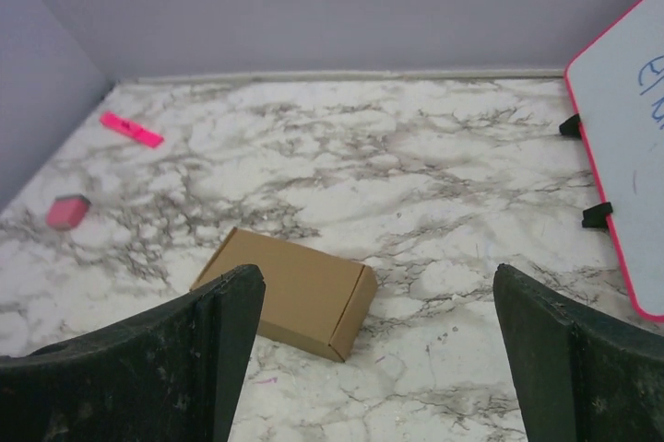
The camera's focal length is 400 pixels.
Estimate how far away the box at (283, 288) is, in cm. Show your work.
Actual size ≈ 10.4 cm
Edges: (267, 337), (299, 245)
Size in the image = √((299 − 267)² + (337 − 245)²) = 97 px
Distance = focal length × actual size ÷ size in the image = 400 × 10.4 ÷ 97 = 42.9 cm
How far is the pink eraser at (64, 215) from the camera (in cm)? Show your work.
Actual size ≈ 5.7 cm
Edges: (56, 229), (77, 194)
Size in the image = √((77 − 56)² + (229 − 194)²) = 41 px
Distance = focal length × actual size ÷ size in the image = 400 × 5.7 ÷ 41 = 55.6 cm
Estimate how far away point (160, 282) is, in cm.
51.0
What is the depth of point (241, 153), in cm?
63.4
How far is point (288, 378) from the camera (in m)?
0.414
